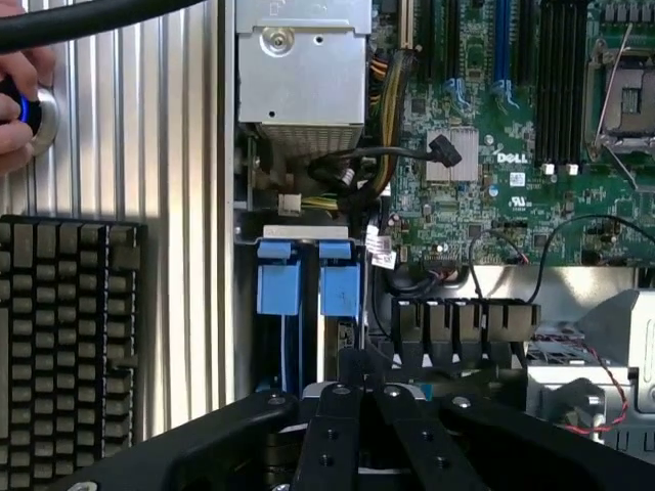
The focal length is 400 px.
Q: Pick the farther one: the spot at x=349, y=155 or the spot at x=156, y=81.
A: The spot at x=156, y=81
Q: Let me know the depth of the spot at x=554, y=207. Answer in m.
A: Around 0.351 meters
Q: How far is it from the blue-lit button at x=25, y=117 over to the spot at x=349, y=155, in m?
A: Around 0.281 meters
